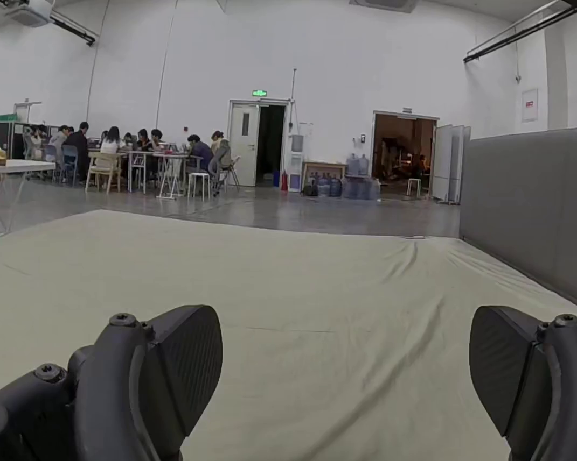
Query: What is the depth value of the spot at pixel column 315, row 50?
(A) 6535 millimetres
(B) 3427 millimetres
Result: (A) 6535 millimetres
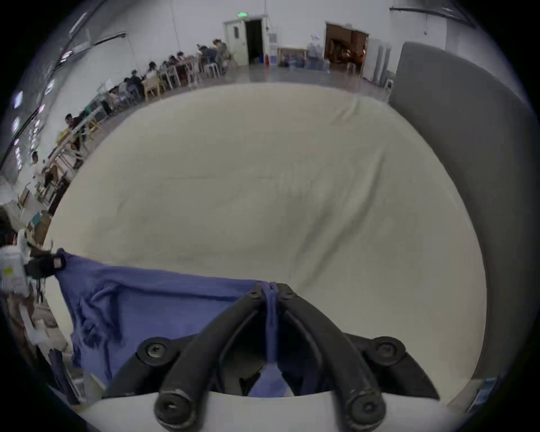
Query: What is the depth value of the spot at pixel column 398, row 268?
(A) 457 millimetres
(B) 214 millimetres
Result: (B) 214 millimetres
